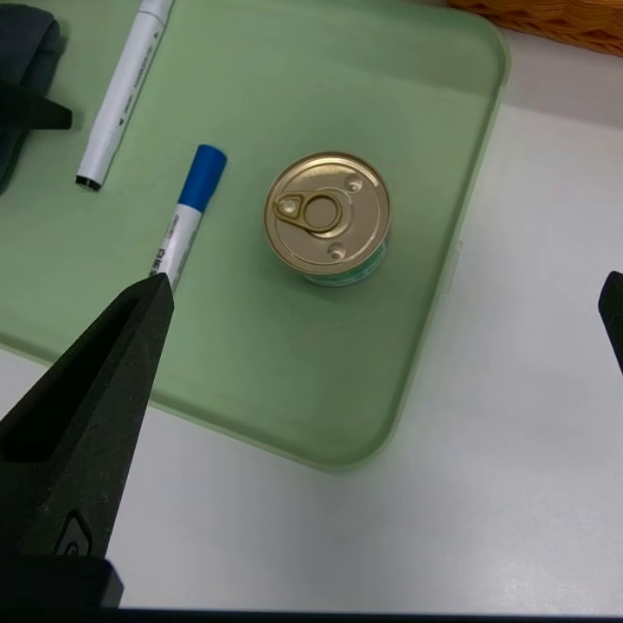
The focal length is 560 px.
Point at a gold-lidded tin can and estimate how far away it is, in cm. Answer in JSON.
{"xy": [325, 215], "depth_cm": 28.8}
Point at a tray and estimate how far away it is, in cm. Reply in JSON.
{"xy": [291, 79], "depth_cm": 34.4}
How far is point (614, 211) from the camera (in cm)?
30.0
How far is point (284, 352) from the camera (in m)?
0.314
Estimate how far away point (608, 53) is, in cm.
31.4
